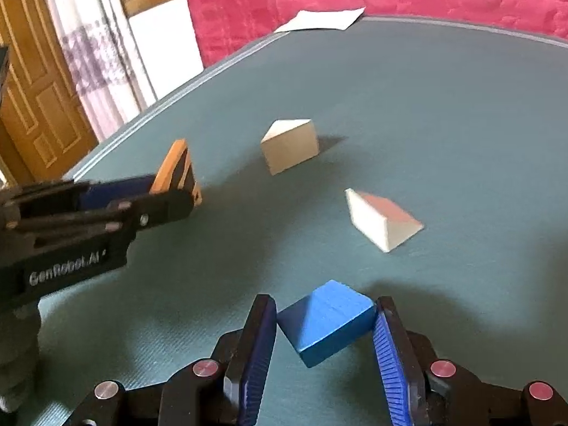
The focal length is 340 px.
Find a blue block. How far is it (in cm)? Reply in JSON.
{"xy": [322, 323], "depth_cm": 10.4}
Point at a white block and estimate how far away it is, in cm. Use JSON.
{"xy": [376, 217], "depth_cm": 16.4}
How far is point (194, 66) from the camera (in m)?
1.445
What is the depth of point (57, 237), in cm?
10.8
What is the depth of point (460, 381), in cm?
6.8
